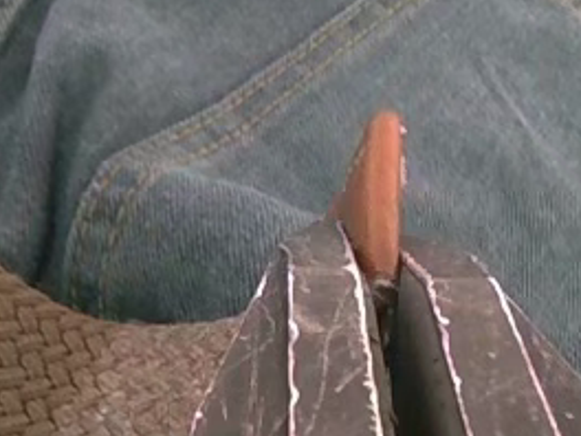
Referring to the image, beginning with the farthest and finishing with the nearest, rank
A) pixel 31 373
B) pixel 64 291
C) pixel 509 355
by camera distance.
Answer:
pixel 64 291, pixel 31 373, pixel 509 355

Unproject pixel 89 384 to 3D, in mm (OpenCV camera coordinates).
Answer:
(-33, 27, 142)

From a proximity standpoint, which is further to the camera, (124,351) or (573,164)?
(573,164)

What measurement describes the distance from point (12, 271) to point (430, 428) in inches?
4.51

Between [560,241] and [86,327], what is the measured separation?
0.385 feet

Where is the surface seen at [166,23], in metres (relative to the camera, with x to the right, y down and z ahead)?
(-0.031, -0.049, 0.212)

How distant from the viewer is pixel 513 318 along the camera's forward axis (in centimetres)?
7.7

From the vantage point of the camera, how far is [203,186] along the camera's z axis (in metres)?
0.18

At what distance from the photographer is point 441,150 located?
8.49 inches

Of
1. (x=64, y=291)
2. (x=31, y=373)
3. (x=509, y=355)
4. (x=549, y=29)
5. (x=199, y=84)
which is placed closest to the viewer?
(x=509, y=355)

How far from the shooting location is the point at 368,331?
0.07 metres

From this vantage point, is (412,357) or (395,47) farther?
(395,47)

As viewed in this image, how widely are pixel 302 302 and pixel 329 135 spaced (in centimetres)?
13.5

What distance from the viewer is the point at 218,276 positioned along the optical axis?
17.2cm

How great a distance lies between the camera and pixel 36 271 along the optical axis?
0.561 feet

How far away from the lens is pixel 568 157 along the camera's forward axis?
22.5 centimetres

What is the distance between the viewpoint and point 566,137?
0.23m

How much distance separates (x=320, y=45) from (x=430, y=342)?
0.16m

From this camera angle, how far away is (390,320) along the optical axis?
0.282 ft

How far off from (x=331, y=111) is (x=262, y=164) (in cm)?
2.6

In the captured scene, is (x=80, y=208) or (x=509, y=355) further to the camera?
(x=80, y=208)

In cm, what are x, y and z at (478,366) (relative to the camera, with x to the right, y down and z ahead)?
(1.5, 1.2, 7.1)

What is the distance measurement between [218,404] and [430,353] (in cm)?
1.8
